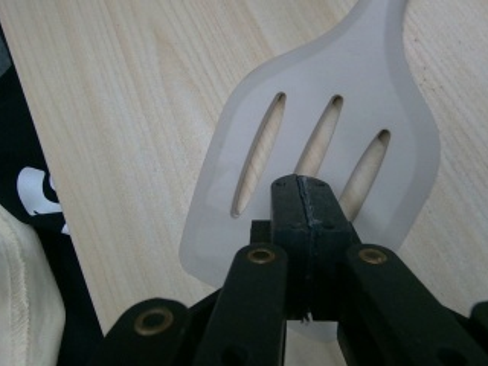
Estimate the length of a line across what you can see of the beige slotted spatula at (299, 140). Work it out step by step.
Physical size ≈ 8.1 cm
Edge pixels: (205, 160), (429, 113)
Apparent size = √((429 − 205)² + (160 − 113)²) = 229 px
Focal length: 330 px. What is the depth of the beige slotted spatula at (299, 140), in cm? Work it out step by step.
Distance from the camera = focal length × physical size ÷ apparent size = 330 × 8.1 ÷ 229 = 11.7 cm
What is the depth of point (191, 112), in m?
0.130
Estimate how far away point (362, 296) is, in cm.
6.1
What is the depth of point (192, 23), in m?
0.136
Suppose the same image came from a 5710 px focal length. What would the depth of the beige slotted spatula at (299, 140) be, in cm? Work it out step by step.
Distance from the camera = focal length × physical size ÷ apparent size = 5710 × 8.1 ÷ 229 = 202.0 cm
